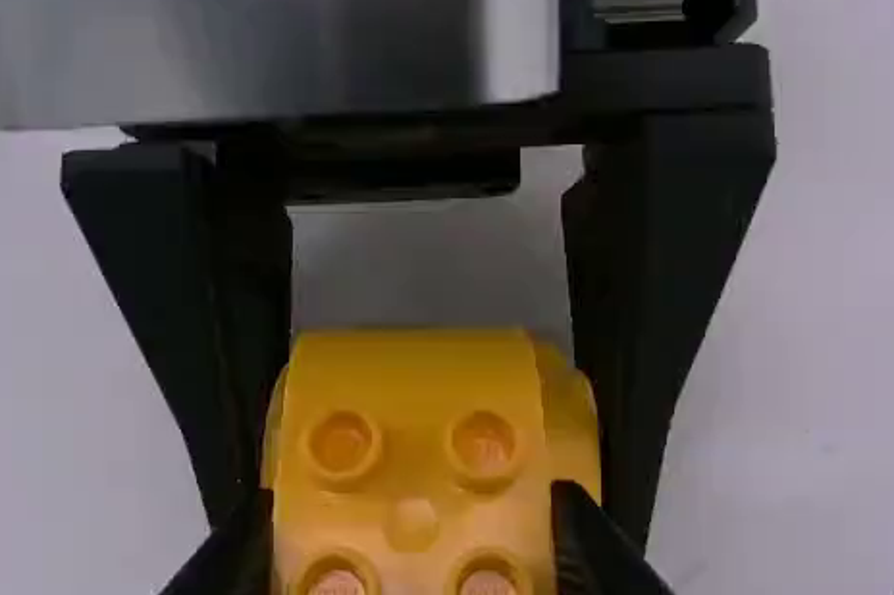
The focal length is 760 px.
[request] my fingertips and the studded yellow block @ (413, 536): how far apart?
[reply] Approximately 0.9 centimetres.
